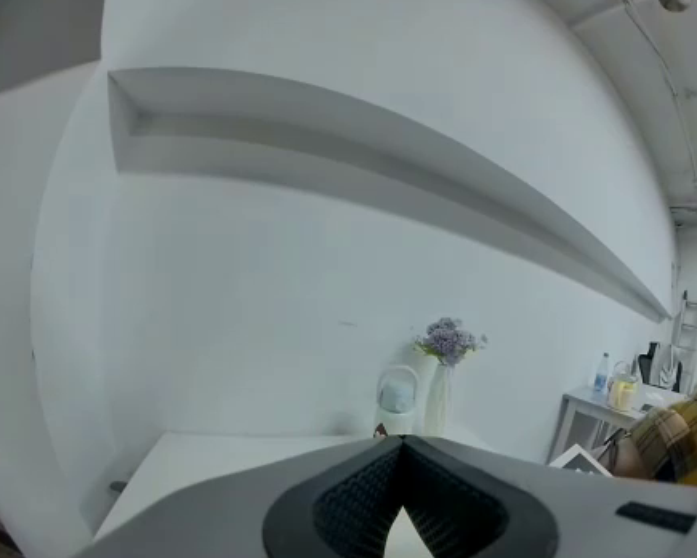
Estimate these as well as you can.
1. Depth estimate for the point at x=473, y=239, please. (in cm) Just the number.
65.7
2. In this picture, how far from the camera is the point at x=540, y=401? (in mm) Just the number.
763
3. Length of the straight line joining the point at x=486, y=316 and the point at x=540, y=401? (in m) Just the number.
0.597
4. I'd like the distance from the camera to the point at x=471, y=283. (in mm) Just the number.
652
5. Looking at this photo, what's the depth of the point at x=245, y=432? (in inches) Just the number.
19.4
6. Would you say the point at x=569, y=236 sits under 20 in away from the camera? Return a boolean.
false
